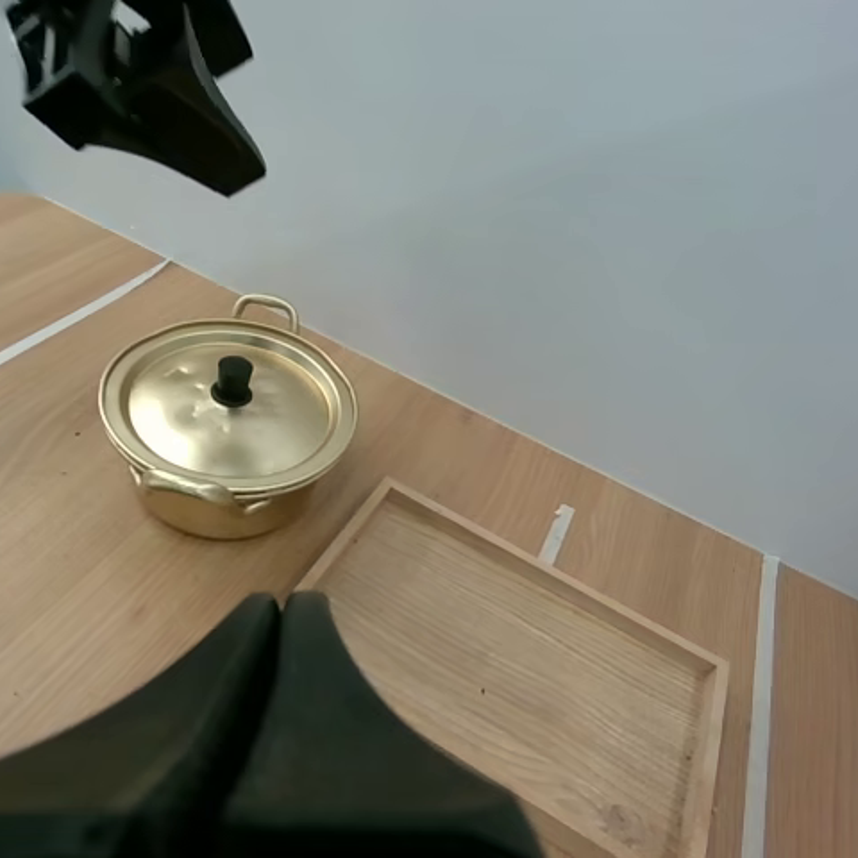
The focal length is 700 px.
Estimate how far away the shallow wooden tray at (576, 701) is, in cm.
39.4
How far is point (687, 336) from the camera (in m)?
0.499
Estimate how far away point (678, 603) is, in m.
0.508
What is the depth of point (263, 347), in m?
0.517
